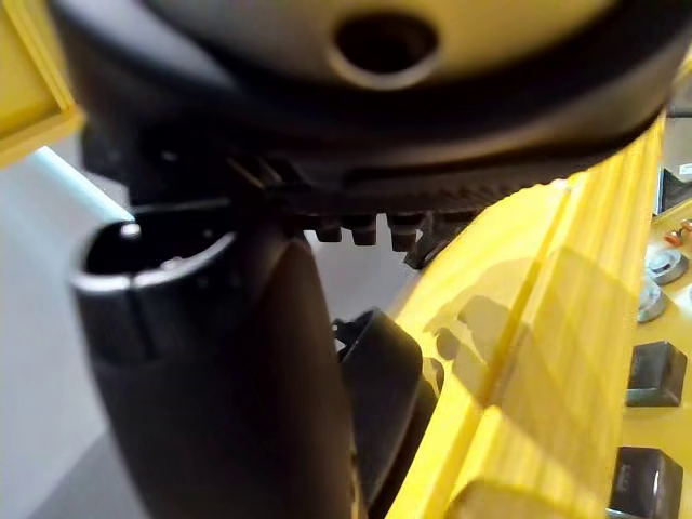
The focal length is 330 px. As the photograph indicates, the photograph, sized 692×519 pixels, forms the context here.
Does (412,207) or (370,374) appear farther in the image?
(370,374)

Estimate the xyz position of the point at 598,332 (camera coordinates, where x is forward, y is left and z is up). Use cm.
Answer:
(14.0, -10.6, -2.9)

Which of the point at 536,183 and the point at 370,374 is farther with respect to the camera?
the point at 370,374

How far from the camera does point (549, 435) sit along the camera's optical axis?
113 millimetres

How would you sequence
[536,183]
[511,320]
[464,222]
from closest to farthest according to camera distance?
[536,183], [464,222], [511,320]

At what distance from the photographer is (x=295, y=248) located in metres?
0.065

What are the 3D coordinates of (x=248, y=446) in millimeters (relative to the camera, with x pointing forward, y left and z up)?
(61, 20, -34)

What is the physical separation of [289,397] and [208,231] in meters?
0.035

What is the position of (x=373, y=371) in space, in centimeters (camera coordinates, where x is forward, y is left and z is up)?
(10.7, -0.7, -3.5)

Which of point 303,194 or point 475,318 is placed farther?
point 475,318

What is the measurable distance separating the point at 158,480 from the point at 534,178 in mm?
91

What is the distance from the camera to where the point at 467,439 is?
10.9 centimetres

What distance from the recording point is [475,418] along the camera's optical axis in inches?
4.42

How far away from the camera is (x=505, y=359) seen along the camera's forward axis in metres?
0.122

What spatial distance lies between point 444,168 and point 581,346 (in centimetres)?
12.0

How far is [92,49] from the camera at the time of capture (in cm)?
4.5

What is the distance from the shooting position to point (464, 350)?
137 mm

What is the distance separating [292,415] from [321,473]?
0.018 m

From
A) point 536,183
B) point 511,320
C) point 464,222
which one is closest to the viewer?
point 536,183

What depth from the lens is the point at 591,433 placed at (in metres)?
0.120

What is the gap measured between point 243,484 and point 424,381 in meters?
0.078

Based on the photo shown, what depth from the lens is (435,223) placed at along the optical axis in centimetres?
9.6

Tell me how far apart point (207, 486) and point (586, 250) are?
0.570 feet
